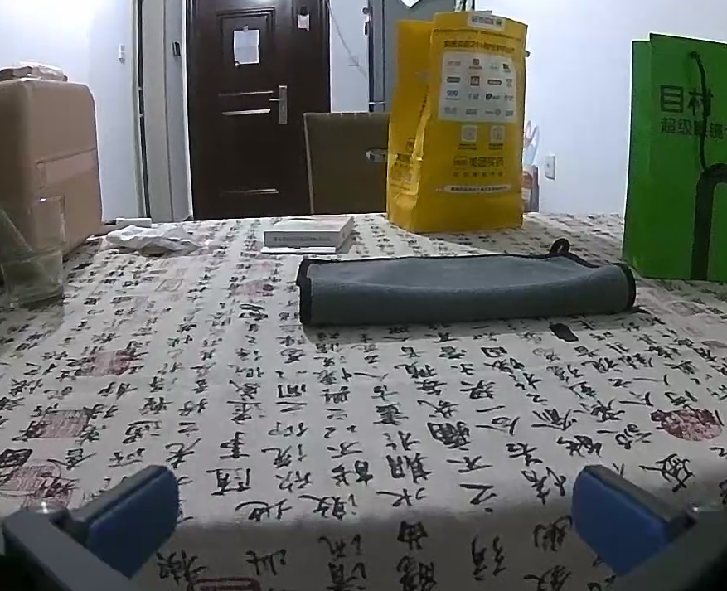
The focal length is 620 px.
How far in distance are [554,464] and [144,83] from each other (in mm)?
4422

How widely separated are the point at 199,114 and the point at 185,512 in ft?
16.553

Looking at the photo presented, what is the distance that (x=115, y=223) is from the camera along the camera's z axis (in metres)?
0.932

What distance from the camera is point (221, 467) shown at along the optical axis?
30.2 cm

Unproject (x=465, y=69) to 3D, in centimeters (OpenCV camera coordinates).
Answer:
(13.6, -30.5, 78.9)

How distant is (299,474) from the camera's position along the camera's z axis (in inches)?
11.66

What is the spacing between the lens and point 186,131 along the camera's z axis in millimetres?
4851

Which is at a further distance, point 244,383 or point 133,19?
point 133,19

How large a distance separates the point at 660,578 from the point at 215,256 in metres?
0.728

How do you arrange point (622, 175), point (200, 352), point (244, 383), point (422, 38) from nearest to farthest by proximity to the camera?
point (244, 383), point (200, 352), point (422, 38), point (622, 175)

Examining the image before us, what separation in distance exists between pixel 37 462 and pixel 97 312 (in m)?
0.270

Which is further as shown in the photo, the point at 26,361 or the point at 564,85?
the point at 564,85

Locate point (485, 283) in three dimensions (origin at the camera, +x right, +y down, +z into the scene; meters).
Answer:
(0.113, -0.011, 0.568)

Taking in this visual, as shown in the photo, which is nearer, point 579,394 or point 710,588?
point 710,588

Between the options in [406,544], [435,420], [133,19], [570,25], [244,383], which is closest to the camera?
[406,544]

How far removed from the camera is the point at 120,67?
3.261 metres

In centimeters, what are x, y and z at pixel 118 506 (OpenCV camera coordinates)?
(-4.9, 4.2, 11.2)

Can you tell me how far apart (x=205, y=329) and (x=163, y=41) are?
14.499 ft

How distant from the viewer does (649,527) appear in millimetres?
102

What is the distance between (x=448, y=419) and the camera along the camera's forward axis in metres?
0.350

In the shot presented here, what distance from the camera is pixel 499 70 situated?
802 millimetres

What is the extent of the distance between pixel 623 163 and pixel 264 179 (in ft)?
12.226

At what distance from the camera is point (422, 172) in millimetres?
840
